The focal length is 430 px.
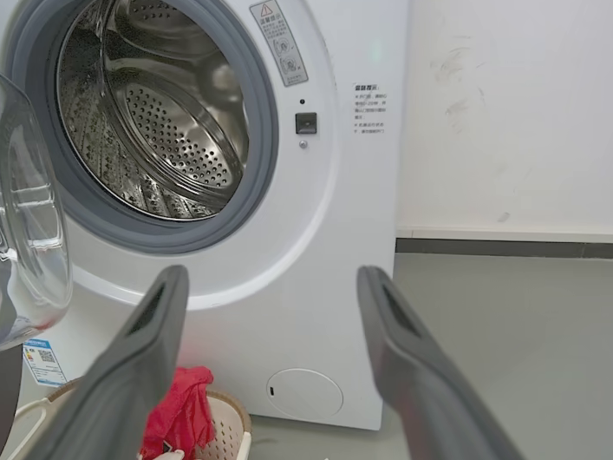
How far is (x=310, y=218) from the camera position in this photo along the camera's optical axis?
505 mm

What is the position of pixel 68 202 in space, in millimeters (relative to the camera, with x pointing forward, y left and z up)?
(548, 319, 38)

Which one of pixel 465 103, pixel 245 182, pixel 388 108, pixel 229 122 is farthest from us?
pixel 465 103

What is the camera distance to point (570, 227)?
1.072 m

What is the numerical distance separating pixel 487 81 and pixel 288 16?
68.6 cm

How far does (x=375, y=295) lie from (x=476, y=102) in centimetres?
99.8

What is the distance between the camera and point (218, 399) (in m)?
0.551

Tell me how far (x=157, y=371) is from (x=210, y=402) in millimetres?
527

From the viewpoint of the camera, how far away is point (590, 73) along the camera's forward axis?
930mm

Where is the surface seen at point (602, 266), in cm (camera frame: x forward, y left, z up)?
(106.5, -69.5, -8.8)

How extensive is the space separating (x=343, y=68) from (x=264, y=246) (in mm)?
226

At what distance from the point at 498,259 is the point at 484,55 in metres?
0.483

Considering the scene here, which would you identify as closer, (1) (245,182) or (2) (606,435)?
(1) (245,182)

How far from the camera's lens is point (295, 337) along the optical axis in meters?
0.572

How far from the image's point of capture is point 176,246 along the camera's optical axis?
0.552 meters

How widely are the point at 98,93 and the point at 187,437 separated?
67.7cm

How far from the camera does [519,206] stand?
42.04 inches

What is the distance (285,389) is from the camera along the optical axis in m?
0.623

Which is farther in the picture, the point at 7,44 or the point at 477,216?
the point at 477,216

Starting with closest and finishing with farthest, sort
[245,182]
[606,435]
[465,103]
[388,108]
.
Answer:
[388,108] < [245,182] < [606,435] < [465,103]

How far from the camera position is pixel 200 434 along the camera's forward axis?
55.8 cm

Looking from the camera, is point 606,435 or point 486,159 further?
point 486,159

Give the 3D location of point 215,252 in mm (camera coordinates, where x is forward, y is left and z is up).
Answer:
(549, 120, -28)
